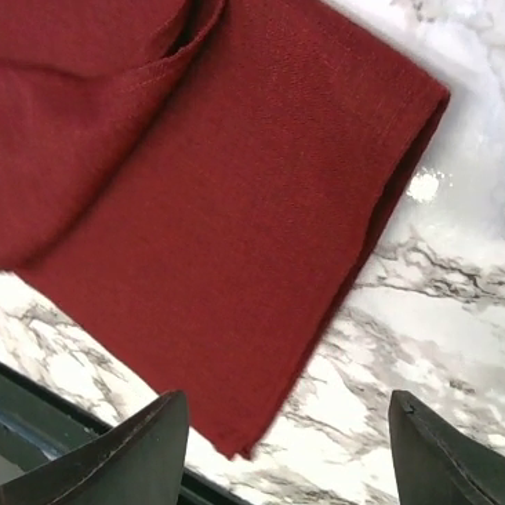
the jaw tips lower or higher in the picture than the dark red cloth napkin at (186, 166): lower
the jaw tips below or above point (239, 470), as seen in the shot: above
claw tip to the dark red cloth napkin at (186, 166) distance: 150 millimetres
